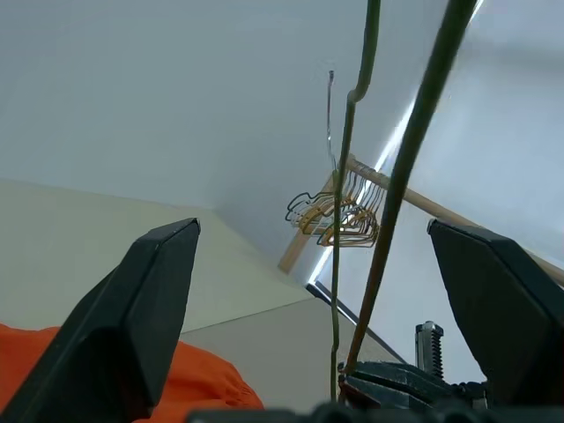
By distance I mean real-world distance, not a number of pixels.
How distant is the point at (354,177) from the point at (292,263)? The vector from the point at (292,263) to the point at (354,177) has a length of 26.5 centimeters.
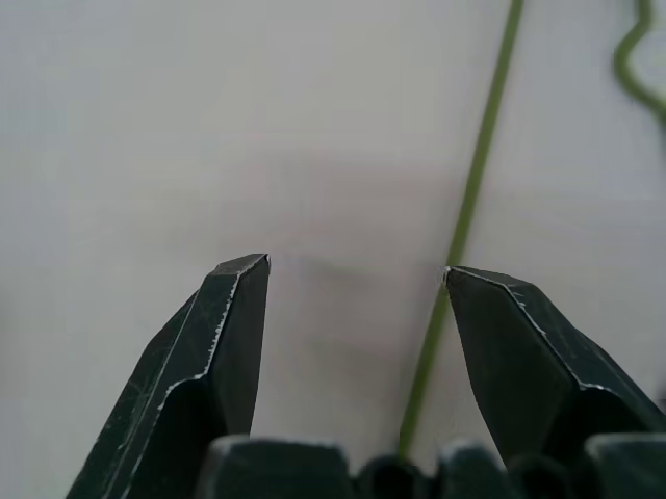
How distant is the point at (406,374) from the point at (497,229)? The vector from the point at (497,229) to the point at (406,374) has a length of 5.4 centimeters.
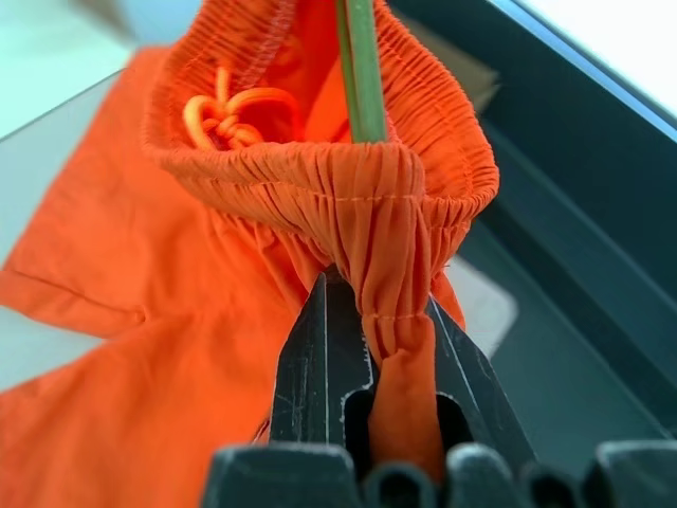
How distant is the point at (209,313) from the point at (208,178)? The vector from the point at (208,178) to the point at (209,313) has a length of 17.2 centimeters.
